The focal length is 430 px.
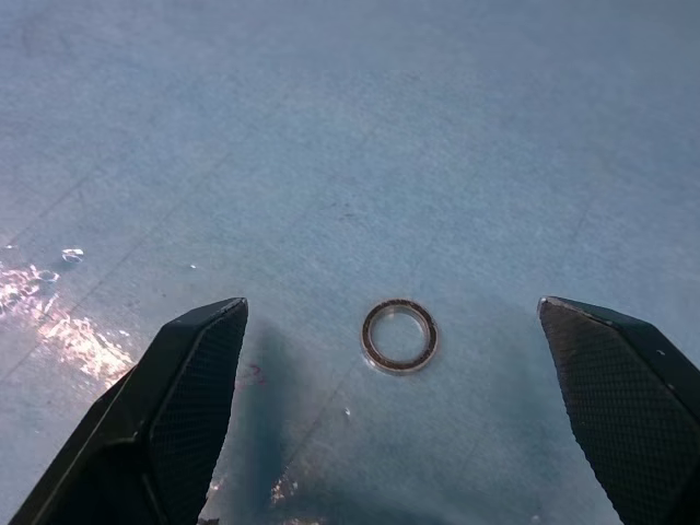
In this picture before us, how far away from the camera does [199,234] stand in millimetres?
143

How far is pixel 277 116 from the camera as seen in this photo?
0.571 ft

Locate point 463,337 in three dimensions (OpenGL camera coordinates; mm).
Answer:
(34, -21, -125)

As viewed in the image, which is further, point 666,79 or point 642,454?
point 666,79

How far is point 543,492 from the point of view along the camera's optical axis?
0.10 meters

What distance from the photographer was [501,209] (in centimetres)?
15.5

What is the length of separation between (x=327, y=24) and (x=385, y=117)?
0.07m

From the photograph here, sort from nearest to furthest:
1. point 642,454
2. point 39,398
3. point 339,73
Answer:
1. point 642,454
2. point 39,398
3. point 339,73

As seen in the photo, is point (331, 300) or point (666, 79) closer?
point (331, 300)

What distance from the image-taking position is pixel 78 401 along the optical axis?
115 mm

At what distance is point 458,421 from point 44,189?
15.6cm

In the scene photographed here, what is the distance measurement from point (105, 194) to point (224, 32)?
103 millimetres

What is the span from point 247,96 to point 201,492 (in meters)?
0.15

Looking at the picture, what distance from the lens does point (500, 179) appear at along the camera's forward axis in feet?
0.53

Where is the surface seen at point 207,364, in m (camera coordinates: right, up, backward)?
(-0.025, -0.018, -0.077)

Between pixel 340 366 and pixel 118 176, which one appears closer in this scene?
pixel 340 366

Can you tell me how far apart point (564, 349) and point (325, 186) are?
9.6cm

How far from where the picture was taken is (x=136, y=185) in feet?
0.50

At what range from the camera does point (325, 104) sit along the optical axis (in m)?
0.18

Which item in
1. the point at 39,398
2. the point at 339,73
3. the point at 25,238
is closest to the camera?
the point at 39,398

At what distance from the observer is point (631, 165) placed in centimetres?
17.1

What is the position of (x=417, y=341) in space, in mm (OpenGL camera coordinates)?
(21, -23, -124)

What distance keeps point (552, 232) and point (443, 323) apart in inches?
2.25
